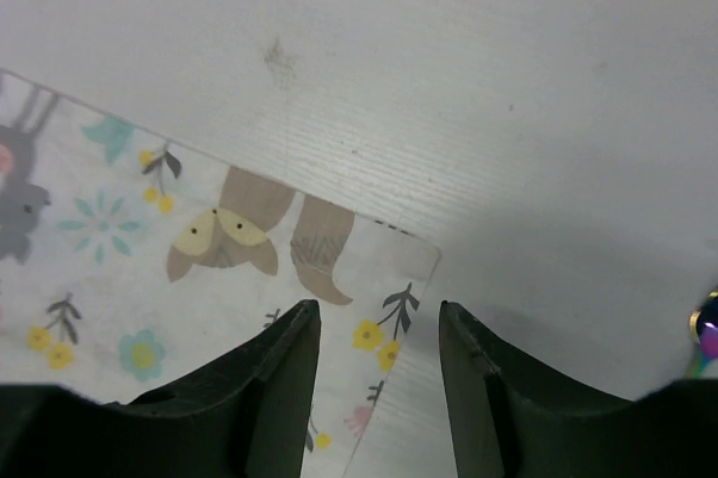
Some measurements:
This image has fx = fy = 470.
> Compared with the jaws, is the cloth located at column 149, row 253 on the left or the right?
Left!
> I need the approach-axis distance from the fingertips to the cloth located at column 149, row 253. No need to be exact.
The cloth located at column 149, row 253: 6 centimetres.
